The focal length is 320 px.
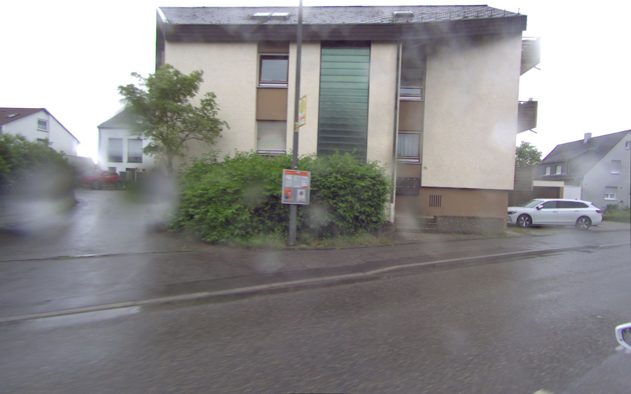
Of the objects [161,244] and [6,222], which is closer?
[161,244]

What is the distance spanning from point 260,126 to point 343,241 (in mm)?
6803

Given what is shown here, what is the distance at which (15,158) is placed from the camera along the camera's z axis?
9.62 metres

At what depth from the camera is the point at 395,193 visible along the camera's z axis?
14.6 metres

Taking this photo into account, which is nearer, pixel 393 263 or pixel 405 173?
pixel 393 263

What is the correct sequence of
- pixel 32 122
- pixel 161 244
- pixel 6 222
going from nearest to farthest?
1. pixel 161 244
2. pixel 6 222
3. pixel 32 122

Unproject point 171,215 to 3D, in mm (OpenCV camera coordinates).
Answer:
(-4312, 462, 9494)

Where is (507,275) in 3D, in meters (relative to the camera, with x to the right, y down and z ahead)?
(8.19, 3.14, 13.96)

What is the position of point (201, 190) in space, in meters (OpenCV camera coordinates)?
(-3.20, -0.23, 8.89)

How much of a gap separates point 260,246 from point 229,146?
648 centimetres

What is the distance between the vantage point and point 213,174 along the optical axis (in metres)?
9.75

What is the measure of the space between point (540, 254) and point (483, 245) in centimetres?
148

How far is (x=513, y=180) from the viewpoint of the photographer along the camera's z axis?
564 inches

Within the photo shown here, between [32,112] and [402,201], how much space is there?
46.2 m

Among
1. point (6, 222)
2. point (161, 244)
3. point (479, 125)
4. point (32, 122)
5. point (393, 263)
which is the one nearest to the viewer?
point (393, 263)

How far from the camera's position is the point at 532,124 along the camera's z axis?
46.6ft

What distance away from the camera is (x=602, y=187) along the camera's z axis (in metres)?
33.6

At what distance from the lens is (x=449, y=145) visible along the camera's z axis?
46.6ft

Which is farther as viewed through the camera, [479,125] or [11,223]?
[479,125]

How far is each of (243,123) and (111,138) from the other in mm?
27177

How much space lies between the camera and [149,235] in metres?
9.11

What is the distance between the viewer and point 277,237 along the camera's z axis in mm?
8654

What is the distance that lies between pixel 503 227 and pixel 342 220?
877 centimetres
